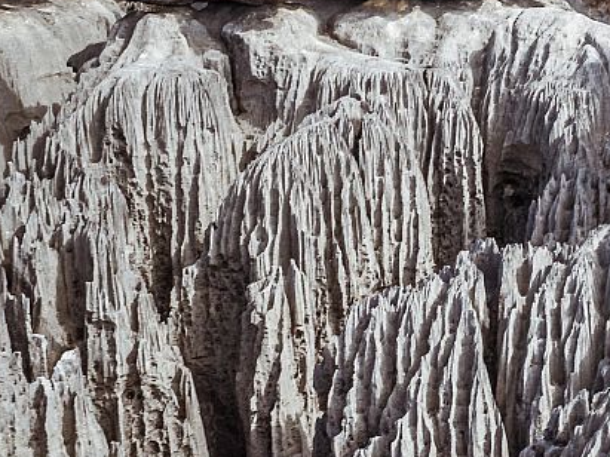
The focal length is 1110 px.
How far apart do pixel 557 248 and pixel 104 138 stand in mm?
9899

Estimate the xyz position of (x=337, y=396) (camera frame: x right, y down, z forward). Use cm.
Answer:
(45, 227, 1508)

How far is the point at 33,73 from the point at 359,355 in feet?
55.6

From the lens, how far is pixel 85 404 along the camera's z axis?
1658cm

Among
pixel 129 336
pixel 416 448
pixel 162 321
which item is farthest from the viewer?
pixel 162 321

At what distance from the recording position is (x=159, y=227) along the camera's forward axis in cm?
2213

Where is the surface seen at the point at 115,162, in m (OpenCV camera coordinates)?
(-3.59, -1.26, 21.65)

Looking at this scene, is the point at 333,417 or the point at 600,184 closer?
the point at 333,417

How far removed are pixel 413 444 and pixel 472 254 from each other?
327 centimetres

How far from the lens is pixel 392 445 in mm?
13784

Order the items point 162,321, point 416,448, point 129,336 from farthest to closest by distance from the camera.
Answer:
point 162,321 > point 129,336 > point 416,448

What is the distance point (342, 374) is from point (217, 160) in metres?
7.93

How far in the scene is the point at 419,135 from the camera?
866 inches

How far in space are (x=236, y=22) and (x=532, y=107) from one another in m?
6.93

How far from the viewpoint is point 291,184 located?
1948cm

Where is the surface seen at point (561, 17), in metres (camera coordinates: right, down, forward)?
(5.65, -4.67, 24.08)

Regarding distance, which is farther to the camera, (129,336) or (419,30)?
(419,30)

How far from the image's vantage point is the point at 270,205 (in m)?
19.6

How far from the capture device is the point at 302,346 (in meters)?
19.2

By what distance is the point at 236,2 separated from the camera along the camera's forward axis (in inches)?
1008

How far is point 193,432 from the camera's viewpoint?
1799 cm

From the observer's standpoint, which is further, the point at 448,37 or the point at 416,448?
the point at 448,37

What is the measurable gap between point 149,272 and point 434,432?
353 inches
